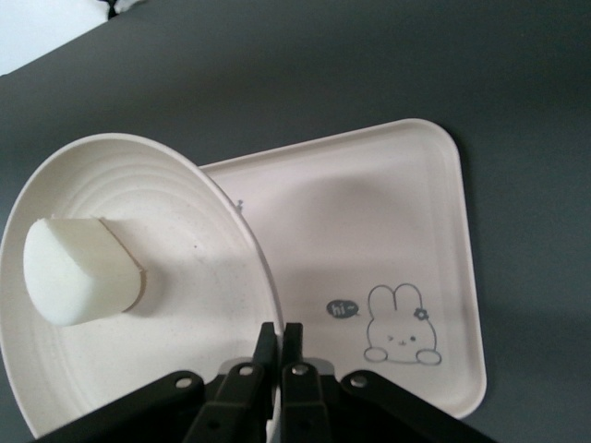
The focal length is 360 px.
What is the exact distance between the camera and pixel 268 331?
15.2 centimetres

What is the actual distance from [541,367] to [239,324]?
207mm

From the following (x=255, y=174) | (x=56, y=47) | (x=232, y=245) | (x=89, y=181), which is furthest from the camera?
(x=56, y=47)

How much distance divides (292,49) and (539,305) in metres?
0.274

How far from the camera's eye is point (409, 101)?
10.50 inches

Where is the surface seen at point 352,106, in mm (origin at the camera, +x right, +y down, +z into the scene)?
(44, -93, 285)

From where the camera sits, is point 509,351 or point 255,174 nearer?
point 509,351

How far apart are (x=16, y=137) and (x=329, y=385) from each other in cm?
57.7

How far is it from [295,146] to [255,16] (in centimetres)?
13.0

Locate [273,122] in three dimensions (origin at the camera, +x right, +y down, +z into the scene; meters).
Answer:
(-0.021, -0.089, 0.316)

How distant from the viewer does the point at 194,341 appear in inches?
7.99

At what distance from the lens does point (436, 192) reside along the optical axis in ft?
0.847

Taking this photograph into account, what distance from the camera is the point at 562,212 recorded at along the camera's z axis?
0.230 m

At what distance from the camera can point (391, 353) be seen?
278mm

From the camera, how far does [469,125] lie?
0.250m

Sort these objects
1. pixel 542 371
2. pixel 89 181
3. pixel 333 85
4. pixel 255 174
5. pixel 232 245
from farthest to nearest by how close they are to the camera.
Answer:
pixel 255 174
pixel 333 85
pixel 542 371
pixel 89 181
pixel 232 245

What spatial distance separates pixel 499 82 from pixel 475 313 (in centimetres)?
16.0

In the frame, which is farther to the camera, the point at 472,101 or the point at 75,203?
the point at 472,101

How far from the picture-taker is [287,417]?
90 mm

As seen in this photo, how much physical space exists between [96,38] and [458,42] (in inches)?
15.59

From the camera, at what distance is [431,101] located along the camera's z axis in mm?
260

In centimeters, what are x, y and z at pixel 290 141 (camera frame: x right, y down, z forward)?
(-0.6, -7.0, 30.9)
